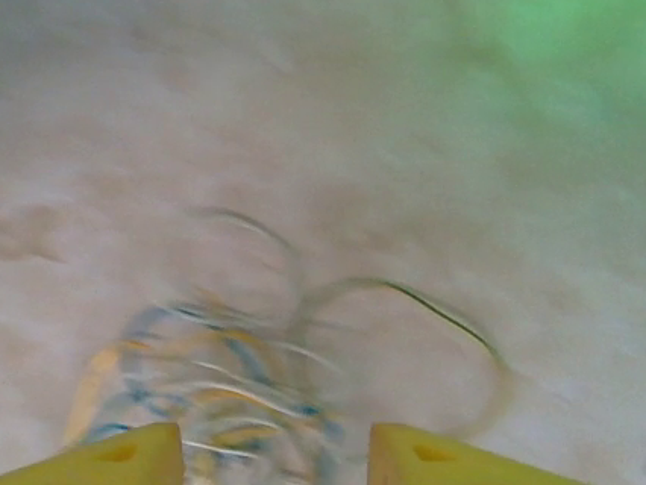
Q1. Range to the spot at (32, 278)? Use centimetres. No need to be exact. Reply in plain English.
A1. Looking through the camera, the spot at (32, 278) is about 27 centimetres away.

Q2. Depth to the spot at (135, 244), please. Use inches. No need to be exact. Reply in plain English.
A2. The z-distance from the camera to the spot at (135, 244) is 10 inches.

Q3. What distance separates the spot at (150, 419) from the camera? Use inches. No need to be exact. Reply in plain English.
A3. The spot at (150, 419) sits 10 inches from the camera.

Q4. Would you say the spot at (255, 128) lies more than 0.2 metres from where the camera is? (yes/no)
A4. yes

